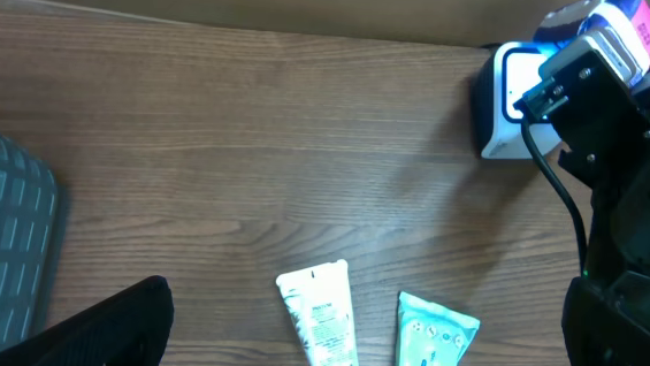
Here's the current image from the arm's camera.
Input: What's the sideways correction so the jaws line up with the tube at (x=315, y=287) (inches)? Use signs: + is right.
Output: -1.8
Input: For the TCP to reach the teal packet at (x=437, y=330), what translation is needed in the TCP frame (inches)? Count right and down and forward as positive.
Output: [3.2, 10.0, 8.0]
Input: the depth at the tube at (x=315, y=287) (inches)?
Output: 15.1
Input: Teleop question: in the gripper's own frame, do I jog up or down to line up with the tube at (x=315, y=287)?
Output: down
